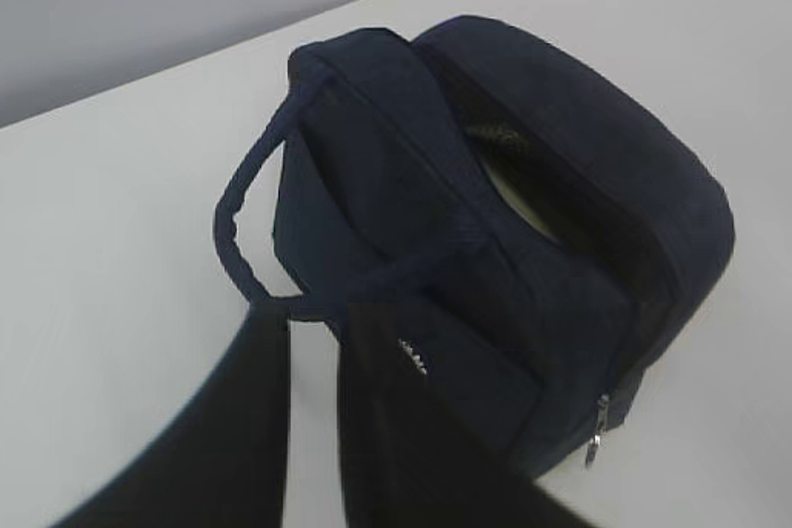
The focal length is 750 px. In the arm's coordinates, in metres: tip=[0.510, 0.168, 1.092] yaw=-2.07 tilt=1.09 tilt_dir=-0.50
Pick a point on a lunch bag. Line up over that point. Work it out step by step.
Lunch bag: at (500, 199)
Spot straight below the gripper: below the picture
Gap right in the picture ≈ 0.078 m
Gap up in the picture ≈ 0.131 m
Picture right, in the arm's axes = (cos(yaw), sin(yaw)) = (cos(-2.07), sin(-2.07)) = (-0.479, -0.878)
Picture up, in the arm's axes = (-sin(yaw), cos(yaw)) = (0.878, -0.479)
Move = gap right × picture right + gap up × picture up = 0.078 × (-0.479, -0.878) + 0.131 × (0.878, -0.479) = (0.078, -0.131) m
Goal = tip + move = (0.510, 0.168) + (0.078, -0.131) = (0.588, 0.037) m
Distance to move = √(0.078² + (-0.131)²) = 0.152 m
Lined up to begin with (within 0.02 m)? 0.152 ≥ 0.02, so no
